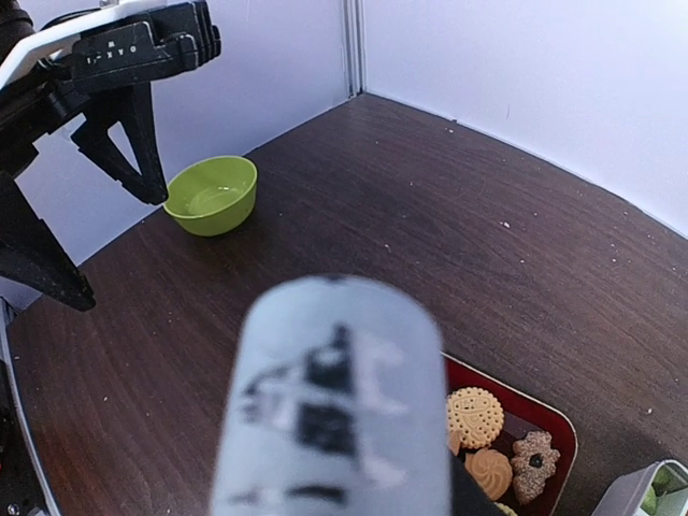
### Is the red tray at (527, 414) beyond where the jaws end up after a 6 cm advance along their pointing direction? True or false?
true

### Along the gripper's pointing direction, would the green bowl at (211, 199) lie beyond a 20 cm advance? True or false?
true

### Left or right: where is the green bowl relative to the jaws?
left

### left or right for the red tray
right

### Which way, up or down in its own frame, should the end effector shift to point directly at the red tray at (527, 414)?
down

